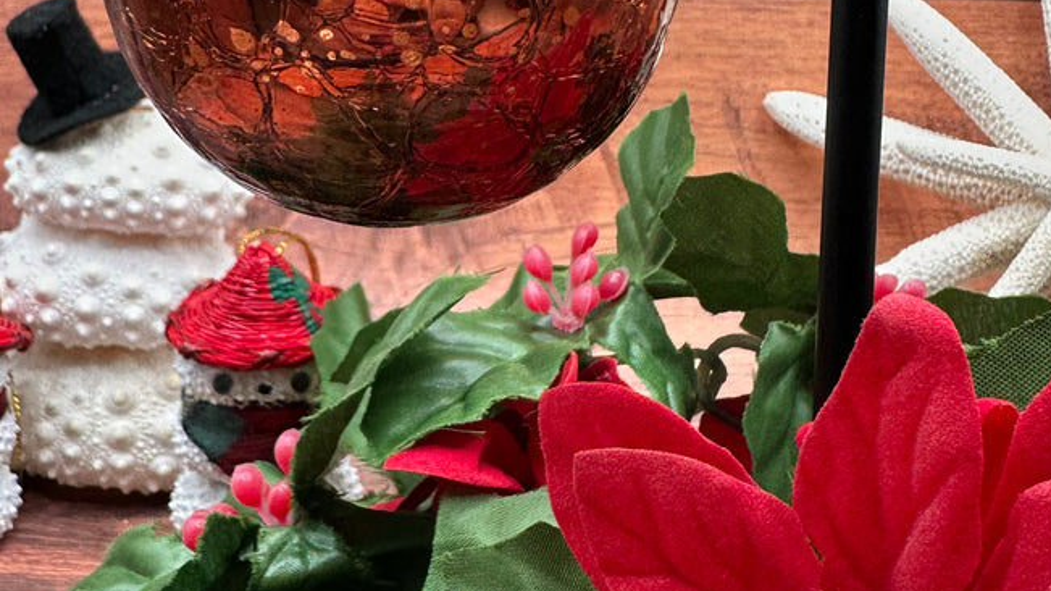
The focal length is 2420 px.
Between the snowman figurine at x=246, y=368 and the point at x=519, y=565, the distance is 23.1 centimetres.
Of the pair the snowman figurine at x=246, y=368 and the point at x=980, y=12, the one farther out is the point at x=980, y=12.
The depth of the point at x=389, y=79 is 29.8 centimetres.
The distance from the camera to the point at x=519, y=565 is 28.5 centimetres.
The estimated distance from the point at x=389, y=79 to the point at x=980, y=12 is 34.0 centimetres.
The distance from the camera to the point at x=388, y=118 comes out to 30.2 centimetres.
